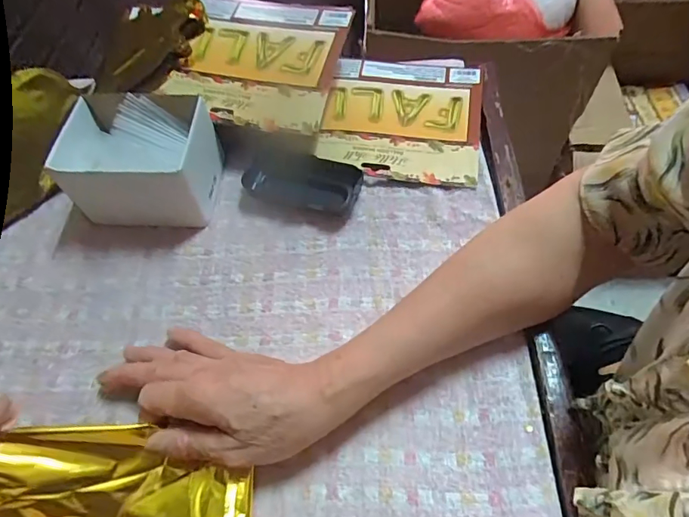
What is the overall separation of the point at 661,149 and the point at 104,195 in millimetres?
412

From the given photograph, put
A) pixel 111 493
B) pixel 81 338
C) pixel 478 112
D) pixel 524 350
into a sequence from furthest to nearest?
pixel 478 112 > pixel 81 338 > pixel 524 350 > pixel 111 493

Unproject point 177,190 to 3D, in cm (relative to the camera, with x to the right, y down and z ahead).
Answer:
(-14.1, -5.7, 39.3)

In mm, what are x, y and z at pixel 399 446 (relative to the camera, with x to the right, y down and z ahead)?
(39, 134, 332)

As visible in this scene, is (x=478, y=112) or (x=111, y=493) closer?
(x=111, y=493)

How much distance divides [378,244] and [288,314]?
0.101 meters

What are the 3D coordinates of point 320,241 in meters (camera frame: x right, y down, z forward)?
(-0.022, -0.016, 0.423)

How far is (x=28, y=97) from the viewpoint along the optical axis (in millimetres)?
541

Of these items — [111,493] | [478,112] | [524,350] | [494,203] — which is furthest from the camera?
[478,112]

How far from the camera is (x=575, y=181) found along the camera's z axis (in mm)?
318

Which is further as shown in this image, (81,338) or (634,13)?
(634,13)

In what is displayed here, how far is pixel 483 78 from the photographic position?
0.501 metres

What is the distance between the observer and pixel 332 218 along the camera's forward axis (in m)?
0.434

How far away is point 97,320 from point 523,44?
2.715 ft

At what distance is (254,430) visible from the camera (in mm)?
289

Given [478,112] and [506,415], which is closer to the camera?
[506,415]

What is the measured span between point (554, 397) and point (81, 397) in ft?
1.179

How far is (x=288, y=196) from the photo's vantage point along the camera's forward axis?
0.444 m

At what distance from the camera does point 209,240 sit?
1.414ft

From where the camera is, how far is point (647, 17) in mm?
1070

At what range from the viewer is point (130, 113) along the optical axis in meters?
0.423

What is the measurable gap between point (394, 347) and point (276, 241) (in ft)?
0.549

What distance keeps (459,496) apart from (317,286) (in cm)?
19.1
